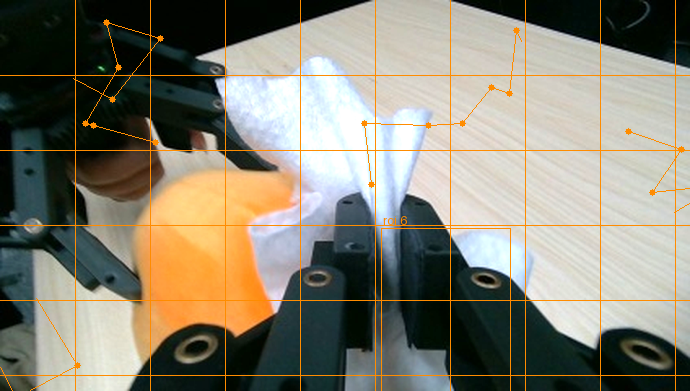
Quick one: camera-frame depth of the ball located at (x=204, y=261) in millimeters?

About 98mm

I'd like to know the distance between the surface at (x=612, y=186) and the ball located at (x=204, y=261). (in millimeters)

About 286mm

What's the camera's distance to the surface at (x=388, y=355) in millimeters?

About 88mm

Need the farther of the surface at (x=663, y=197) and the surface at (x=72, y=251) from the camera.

The surface at (x=663, y=197)

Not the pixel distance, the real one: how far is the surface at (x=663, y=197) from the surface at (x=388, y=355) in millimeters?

About 267mm

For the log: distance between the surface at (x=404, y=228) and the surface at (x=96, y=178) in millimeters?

About 177mm

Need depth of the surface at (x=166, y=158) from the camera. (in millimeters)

About 333mm

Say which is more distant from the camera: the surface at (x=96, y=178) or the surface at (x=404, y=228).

The surface at (x=96, y=178)

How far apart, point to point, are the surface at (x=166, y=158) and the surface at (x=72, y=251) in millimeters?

About 226mm

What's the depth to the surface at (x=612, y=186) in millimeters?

About 258mm

